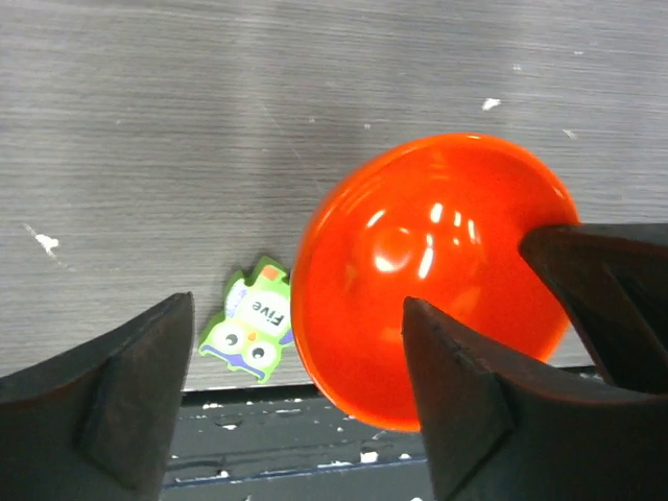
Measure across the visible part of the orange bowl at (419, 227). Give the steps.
Actual size ≈ 10.9 cm
Edge pixels: (297, 349), (570, 197)
Size in the image = √((570 − 297)² + (349 − 197)²) = 312 px
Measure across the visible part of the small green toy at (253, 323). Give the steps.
Actual size ≈ 6.9 cm
Edge pixels: (231, 368), (282, 269)
Size in the image = √((282 − 231)² + (368 − 269)²) = 111 px
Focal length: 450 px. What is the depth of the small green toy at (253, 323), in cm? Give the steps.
Distance = focal length × actual size / size in the image = 450 × 6.9 / 111 = 28.0 cm
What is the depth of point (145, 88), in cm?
24.2
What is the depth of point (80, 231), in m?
0.254
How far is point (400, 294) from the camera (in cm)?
18.5
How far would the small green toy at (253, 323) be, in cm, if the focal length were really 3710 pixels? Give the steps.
Distance = focal length × actual size / size in the image = 3710 × 6.9 / 111 = 230.6 cm
